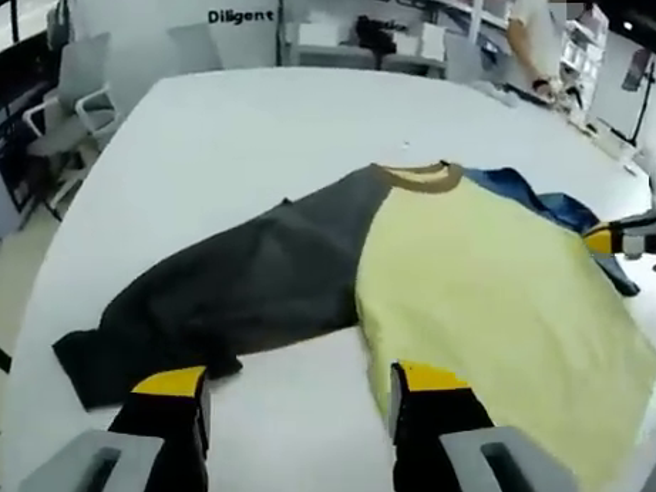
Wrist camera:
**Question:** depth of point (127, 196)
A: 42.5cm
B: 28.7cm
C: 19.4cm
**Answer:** B

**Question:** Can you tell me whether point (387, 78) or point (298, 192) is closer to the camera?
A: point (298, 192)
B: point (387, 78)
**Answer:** A

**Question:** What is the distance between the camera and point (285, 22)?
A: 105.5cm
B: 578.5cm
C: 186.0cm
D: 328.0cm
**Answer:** C

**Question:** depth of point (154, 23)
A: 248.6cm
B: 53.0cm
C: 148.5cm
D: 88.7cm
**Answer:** C

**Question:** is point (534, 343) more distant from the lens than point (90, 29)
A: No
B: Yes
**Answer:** A

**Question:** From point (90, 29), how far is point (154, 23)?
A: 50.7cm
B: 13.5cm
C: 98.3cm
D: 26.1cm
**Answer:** A

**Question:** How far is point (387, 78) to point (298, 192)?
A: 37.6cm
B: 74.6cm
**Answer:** B

